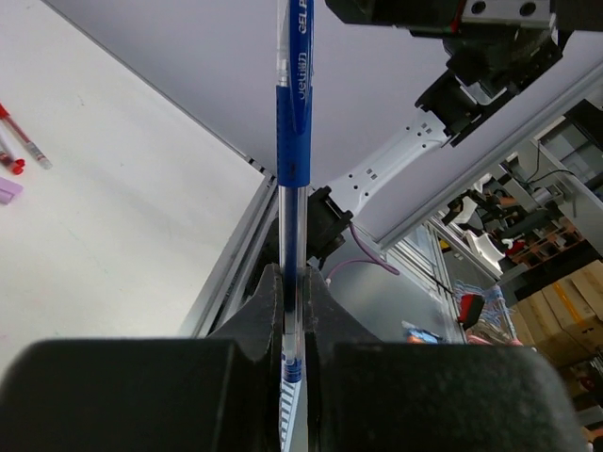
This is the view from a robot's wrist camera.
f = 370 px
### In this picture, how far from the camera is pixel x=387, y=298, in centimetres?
77.9 cm

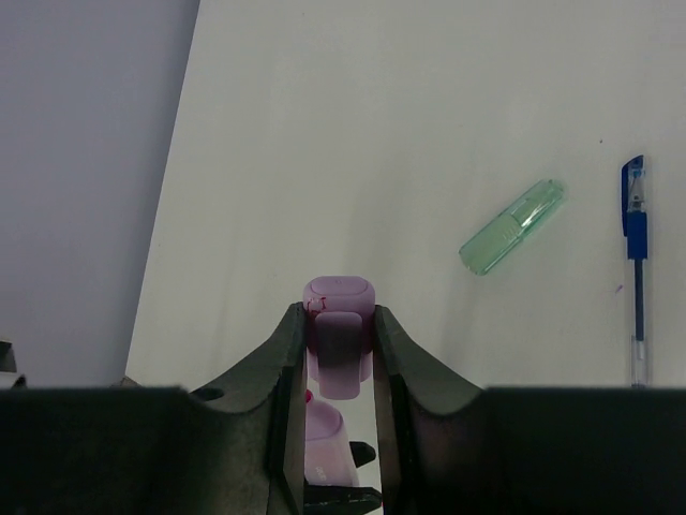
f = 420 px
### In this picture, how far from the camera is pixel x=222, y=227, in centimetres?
53.7 cm

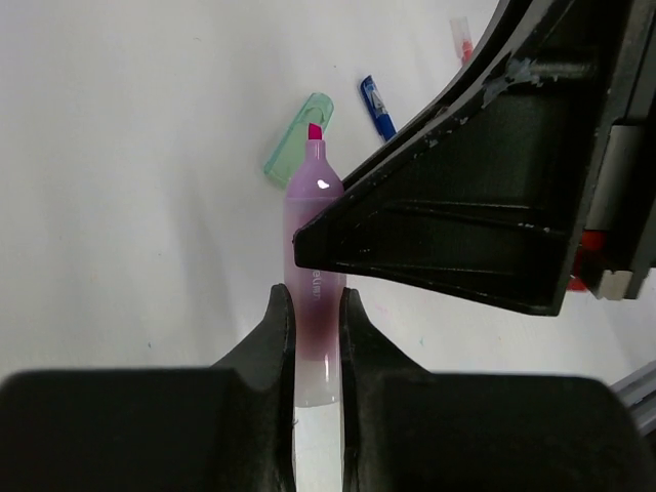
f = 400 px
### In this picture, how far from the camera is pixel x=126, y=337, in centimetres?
22.1 cm

